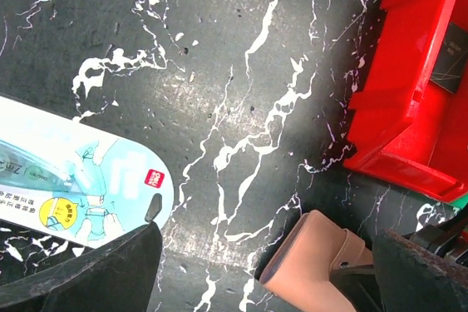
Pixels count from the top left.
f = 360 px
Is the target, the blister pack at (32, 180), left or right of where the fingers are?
left
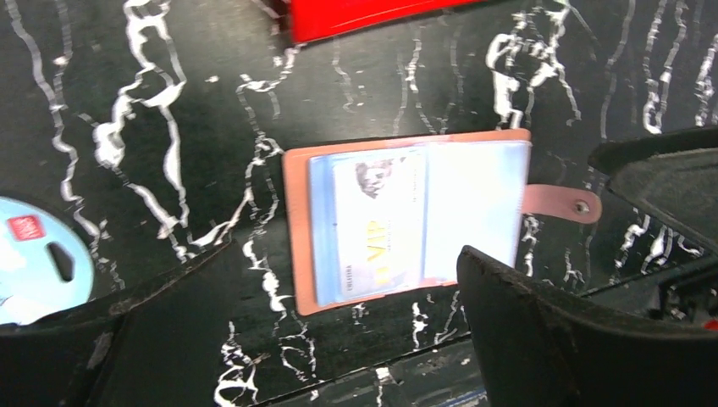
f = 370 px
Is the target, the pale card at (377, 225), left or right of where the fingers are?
right
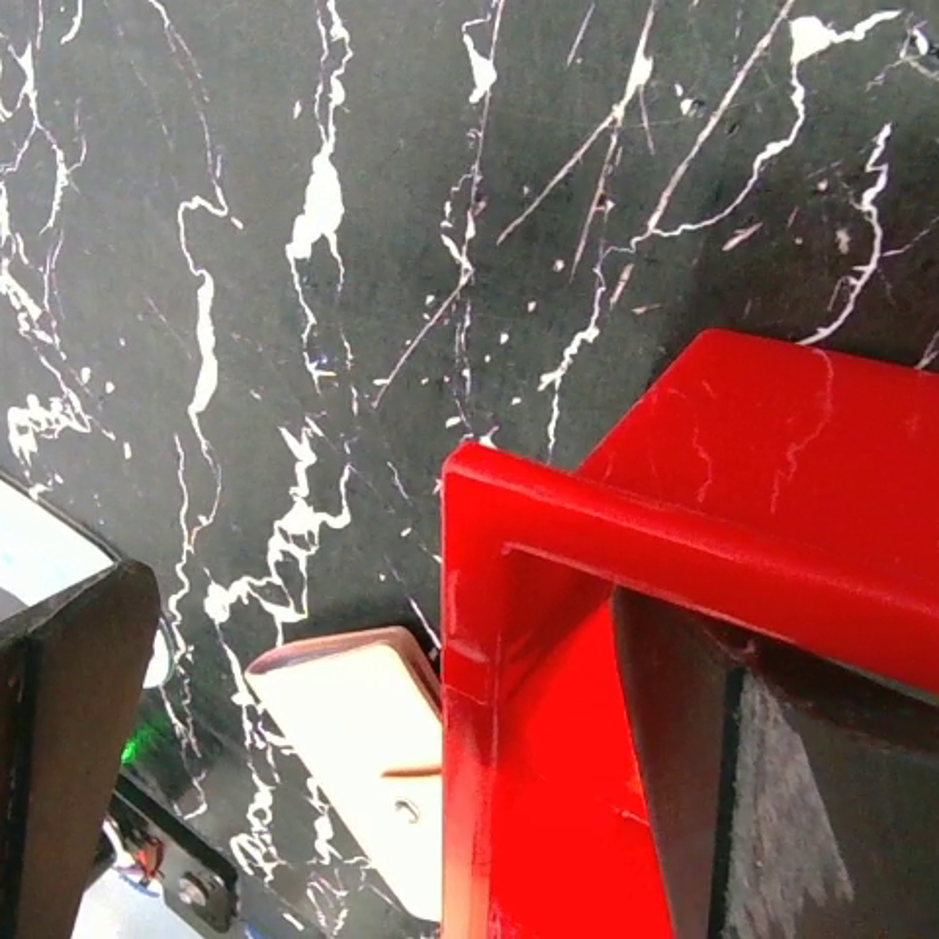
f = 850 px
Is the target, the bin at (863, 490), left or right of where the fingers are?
right
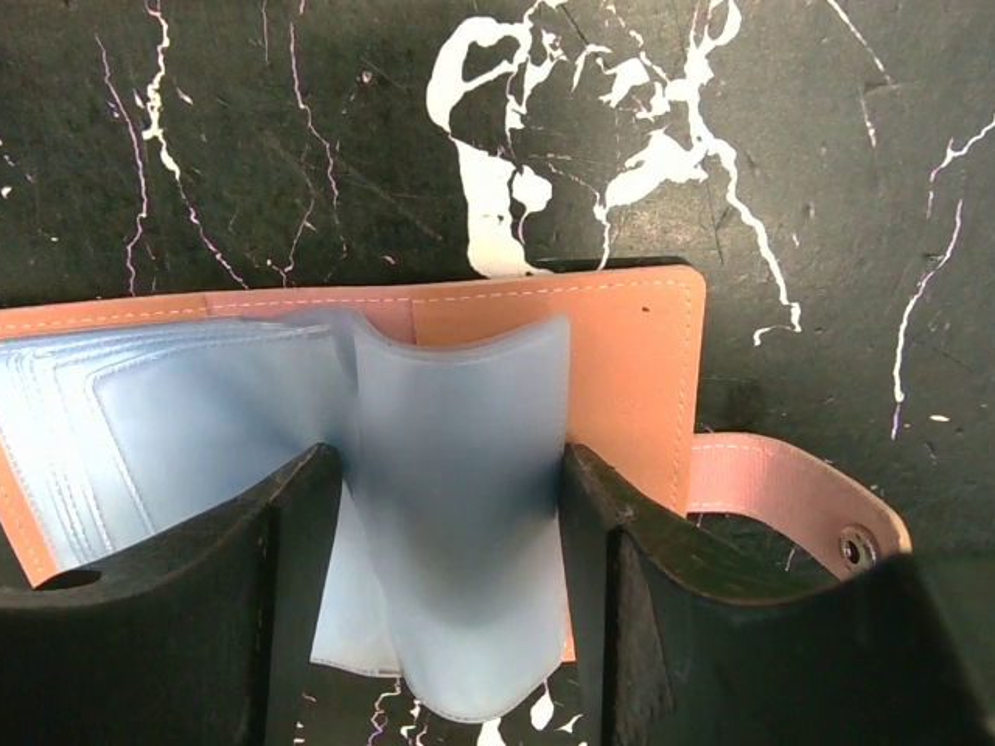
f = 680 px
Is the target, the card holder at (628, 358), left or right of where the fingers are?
right
